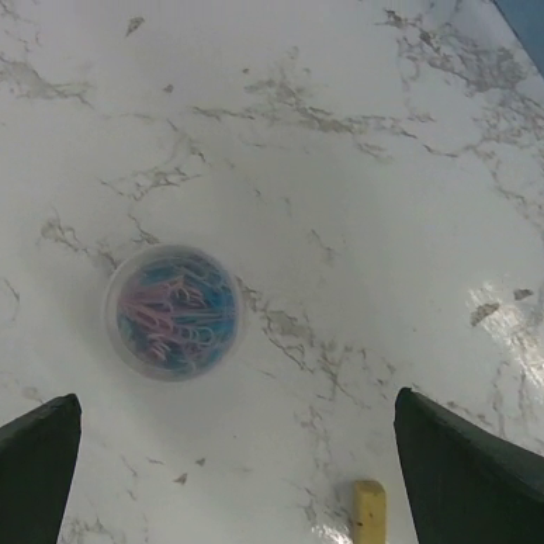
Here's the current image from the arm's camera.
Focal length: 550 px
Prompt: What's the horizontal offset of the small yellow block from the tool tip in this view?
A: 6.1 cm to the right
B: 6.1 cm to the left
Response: A: 6.1 cm to the right

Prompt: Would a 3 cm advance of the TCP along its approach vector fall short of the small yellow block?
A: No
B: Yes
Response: A: No

